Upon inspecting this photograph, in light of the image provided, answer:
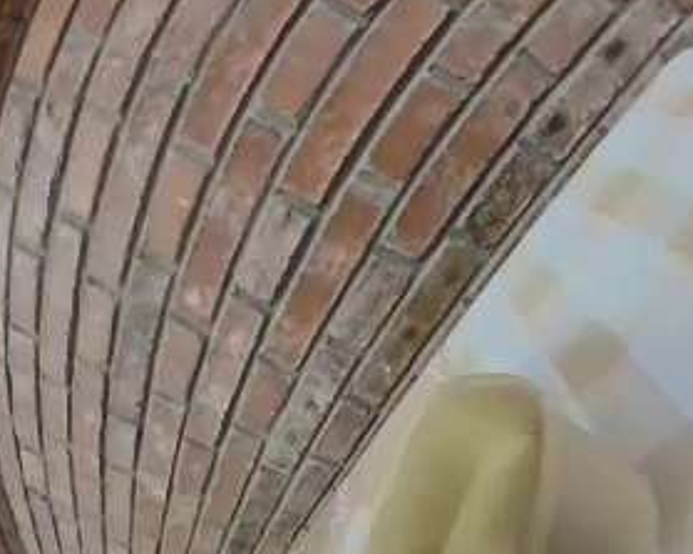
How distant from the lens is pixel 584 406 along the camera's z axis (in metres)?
0.122

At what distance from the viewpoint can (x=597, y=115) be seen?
0.364 m

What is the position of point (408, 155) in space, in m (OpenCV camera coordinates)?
(0.059, -0.126, 0.401)

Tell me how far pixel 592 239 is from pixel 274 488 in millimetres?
578

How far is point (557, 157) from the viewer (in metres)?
0.383

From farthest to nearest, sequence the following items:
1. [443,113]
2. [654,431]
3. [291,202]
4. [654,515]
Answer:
[291,202] > [443,113] > [654,431] > [654,515]

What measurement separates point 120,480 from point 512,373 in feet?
2.249

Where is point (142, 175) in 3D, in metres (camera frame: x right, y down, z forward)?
(-0.220, -0.117, 0.426)

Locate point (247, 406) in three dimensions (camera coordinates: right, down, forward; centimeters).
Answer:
(-14.2, 16.8, 50.6)

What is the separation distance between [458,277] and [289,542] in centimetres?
57.7

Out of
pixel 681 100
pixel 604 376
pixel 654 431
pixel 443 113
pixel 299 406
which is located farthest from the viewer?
pixel 299 406

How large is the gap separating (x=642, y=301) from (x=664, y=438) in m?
0.062

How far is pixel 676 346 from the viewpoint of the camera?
0.098 metres

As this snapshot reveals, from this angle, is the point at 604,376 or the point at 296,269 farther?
the point at 296,269

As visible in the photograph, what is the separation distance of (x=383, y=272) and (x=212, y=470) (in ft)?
1.352

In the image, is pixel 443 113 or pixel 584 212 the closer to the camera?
pixel 584 212

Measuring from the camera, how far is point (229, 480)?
556mm

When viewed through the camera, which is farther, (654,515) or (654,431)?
(654,431)

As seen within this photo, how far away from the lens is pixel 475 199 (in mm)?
407

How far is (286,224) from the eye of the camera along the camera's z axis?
43.2 cm

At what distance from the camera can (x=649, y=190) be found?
15.7 centimetres

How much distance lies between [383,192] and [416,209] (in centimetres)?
3.8

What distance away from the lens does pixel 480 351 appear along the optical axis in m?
0.225
